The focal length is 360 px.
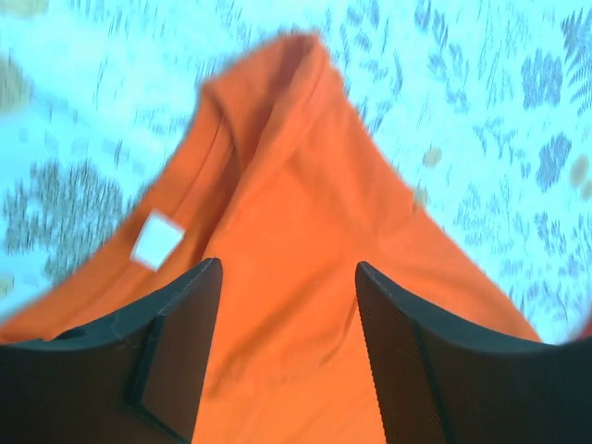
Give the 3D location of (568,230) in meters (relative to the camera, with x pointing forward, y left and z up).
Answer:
(0.432, -0.337, -0.006)

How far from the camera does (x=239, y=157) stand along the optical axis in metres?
0.206

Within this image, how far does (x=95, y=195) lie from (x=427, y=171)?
0.241 metres

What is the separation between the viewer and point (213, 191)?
212 mm

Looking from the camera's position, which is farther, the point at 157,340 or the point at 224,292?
the point at 224,292

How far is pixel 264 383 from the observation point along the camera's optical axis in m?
0.279

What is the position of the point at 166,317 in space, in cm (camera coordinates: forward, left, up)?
(8.6, 2.9, -2.2)

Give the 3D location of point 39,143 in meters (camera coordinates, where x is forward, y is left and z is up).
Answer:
(0.171, 0.119, 0.039)

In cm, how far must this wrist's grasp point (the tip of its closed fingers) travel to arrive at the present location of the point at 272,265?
9.3

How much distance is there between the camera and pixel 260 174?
7.86 inches

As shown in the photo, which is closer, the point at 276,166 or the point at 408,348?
the point at 408,348

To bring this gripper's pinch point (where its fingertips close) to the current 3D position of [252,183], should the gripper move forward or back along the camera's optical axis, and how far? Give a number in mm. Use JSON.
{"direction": "forward", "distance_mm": 51}

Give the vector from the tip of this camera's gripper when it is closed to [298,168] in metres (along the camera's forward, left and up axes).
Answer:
(0.070, -0.007, 0.052)

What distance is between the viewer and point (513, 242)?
1.263 feet

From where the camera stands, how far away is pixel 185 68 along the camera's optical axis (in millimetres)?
191

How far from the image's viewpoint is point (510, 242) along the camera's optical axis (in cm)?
38.1

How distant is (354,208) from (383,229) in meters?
0.034

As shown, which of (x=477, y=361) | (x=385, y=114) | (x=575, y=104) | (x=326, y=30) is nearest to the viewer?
(x=477, y=361)

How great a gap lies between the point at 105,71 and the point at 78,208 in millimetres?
70

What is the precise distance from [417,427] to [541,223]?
1.361 ft

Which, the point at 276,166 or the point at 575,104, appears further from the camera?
the point at 575,104

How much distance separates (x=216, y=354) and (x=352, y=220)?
130mm

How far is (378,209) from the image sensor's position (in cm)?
26.0

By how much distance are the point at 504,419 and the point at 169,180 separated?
0.187 m

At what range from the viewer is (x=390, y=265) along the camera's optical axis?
0.933 ft

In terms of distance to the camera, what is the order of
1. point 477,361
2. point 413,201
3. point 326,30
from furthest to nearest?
point 413,201 > point 326,30 > point 477,361

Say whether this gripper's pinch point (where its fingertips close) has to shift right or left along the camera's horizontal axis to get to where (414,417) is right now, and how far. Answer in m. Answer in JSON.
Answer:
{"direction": "right", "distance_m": 0.028}
